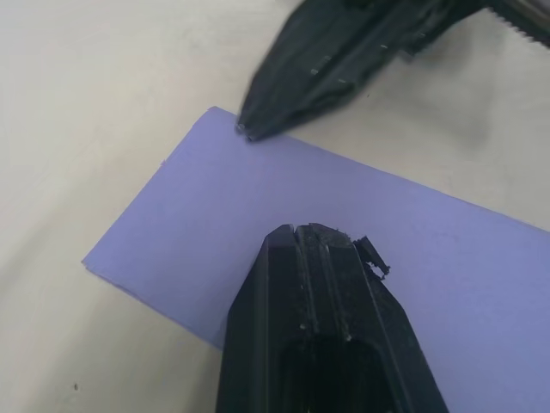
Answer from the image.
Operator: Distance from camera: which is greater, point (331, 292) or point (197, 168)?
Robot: point (197, 168)
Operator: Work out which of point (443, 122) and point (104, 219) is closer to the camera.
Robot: point (104, 219)
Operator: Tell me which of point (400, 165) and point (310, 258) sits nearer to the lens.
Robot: point (310, 258)
